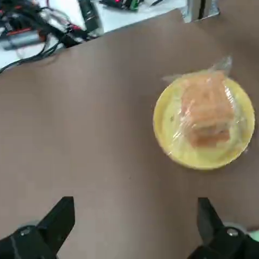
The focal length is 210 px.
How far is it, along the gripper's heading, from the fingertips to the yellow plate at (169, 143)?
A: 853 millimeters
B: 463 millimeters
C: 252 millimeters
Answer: C: 252 millimeters
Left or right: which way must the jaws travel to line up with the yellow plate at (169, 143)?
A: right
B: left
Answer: A: right
